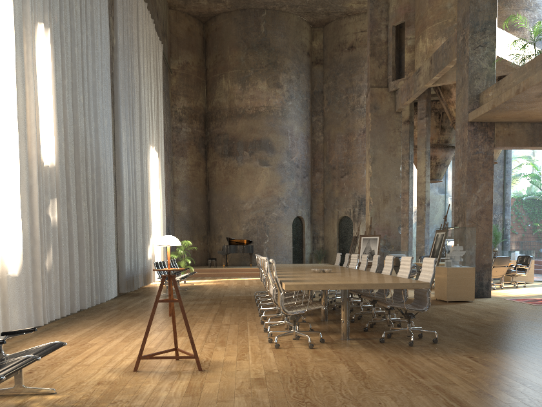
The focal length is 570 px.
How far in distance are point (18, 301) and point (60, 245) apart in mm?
1858

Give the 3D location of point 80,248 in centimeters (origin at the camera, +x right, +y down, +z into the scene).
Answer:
(-338, 80, 1015)

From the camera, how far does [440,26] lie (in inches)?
656

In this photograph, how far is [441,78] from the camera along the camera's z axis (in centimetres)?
1650

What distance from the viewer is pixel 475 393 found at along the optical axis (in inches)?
167

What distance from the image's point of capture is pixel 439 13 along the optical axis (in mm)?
16721

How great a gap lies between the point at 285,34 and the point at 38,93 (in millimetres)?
19475

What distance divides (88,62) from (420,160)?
444 inches

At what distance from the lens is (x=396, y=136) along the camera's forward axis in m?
19.7

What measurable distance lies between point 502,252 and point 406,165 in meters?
35.5

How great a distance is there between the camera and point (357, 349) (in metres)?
6.21

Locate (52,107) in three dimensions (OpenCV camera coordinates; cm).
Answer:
(-330, -142, 900)

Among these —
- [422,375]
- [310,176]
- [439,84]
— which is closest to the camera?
[422,375]

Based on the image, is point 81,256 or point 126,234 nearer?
point 81,256

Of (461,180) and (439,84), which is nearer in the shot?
(461,180)

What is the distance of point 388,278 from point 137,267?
991cm

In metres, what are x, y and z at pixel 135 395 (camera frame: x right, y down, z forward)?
(-1.08, 1.51, 4.35)

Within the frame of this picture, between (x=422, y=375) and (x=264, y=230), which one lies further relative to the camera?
(x=264, y=230)

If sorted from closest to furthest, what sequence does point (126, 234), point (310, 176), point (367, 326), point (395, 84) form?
point (367, 326), point (126, 234), point (395, 84), point (310, 176)

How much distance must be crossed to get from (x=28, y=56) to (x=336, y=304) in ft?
22.4

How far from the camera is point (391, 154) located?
19638 mm

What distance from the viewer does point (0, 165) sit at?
694 cm

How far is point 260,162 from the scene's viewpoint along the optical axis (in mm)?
25919
